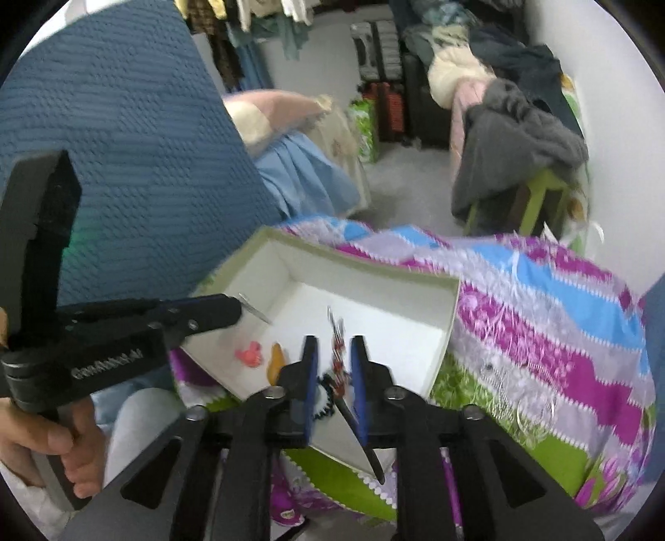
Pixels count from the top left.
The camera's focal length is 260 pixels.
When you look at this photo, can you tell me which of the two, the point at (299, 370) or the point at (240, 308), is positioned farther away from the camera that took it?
point at (240, 308)
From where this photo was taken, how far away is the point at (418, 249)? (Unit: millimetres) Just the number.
350
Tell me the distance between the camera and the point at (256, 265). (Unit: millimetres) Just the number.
314
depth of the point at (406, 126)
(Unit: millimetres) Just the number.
1296
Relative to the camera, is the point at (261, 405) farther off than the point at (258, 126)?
no
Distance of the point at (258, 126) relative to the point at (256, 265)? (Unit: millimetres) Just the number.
245
